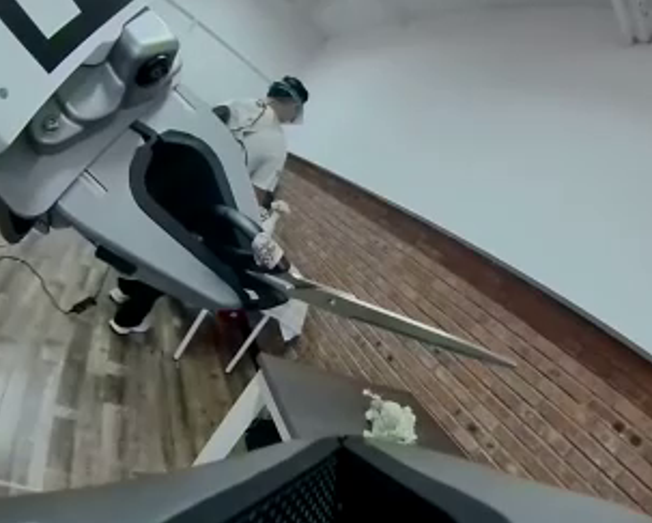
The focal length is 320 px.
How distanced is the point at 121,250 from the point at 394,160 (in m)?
2.01

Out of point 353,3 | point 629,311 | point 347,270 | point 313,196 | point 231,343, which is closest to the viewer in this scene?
point 629,311

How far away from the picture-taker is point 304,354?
1983 millimetres

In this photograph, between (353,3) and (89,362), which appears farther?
(353,3)

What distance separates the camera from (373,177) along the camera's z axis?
2054 mm

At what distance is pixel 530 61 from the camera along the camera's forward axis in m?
1.50

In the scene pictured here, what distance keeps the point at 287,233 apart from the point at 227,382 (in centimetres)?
137.4

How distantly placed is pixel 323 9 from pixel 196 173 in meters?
4.61

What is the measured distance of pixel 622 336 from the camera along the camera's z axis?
0.78 meters

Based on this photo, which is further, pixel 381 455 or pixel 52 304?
pixel 52 304

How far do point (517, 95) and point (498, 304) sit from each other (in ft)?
3.70

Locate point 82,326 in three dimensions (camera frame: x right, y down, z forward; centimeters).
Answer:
(-126.1, 31.7, 146.4)

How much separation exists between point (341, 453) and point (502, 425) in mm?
1265

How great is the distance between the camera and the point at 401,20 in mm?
2852

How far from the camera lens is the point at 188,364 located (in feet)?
5.82

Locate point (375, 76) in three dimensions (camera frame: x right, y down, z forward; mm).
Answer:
(420, -1646, 2673)

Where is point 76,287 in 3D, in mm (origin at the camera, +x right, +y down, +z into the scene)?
(-1478, 135, 1683)

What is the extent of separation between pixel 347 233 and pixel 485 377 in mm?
1321

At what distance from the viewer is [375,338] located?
165.3 centimetres

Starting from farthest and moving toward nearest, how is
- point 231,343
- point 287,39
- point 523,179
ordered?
point 287,39
point 231,343
point 523,179

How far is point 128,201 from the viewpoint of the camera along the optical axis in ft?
0.42

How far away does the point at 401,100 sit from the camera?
7.278ft

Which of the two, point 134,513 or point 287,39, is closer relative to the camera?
point 134,513
